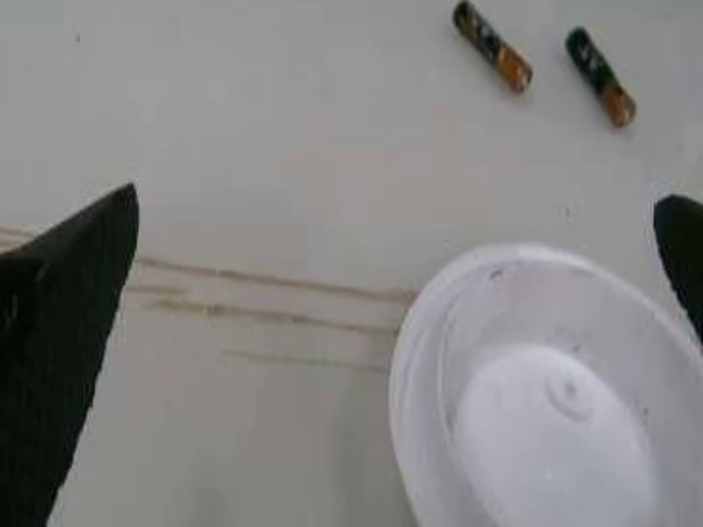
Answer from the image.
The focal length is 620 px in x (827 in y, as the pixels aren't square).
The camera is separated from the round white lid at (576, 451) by 159 mm.
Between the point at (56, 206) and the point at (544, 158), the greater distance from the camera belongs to the point at (544, 158).
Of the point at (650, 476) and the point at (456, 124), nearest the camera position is the point at (650, 476).
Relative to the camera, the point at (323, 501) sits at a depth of 156 mm.
